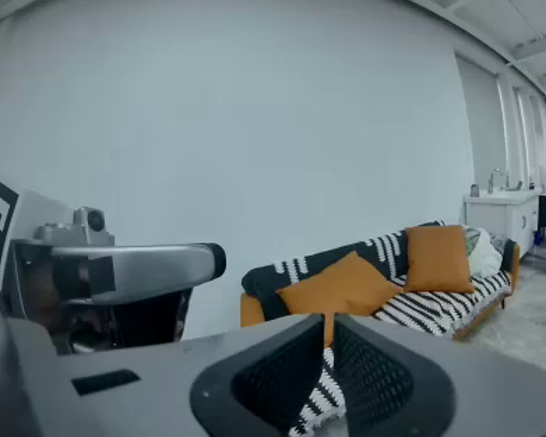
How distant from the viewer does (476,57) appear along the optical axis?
1.466 m

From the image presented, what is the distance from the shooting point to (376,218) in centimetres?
130.9

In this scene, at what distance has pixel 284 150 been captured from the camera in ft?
3.898

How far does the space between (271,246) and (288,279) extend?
8.30 inches

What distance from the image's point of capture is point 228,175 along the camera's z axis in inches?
45.71

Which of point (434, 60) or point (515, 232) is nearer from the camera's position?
point (515, 232)

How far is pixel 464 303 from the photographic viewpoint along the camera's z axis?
2.416ft

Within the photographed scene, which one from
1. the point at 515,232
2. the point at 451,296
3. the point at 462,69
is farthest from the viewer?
the point at 462,69

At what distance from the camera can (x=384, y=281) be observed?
971 mm

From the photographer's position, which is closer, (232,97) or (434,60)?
(232,97)

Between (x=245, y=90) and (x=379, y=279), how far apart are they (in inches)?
50.90

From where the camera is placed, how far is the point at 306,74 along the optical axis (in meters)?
1.164

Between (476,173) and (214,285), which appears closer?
(214,285)

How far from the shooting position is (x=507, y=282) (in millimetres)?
743

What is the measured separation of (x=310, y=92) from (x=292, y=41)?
1.280ft

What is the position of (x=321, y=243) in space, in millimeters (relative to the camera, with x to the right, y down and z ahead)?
(293, 156, 1264)

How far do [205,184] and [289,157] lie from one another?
0.484m

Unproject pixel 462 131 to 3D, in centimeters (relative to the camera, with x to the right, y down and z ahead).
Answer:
(177.0, -85.9, 139.4)

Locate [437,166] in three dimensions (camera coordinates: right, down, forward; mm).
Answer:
(1342, -439, 1366)

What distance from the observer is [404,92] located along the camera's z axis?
126.8 centimetres

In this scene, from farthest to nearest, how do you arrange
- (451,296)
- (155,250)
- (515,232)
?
(515,232) → (451,296) → (155,250)

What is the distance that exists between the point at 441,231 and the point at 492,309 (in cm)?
62.4

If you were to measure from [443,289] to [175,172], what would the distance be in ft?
5.195
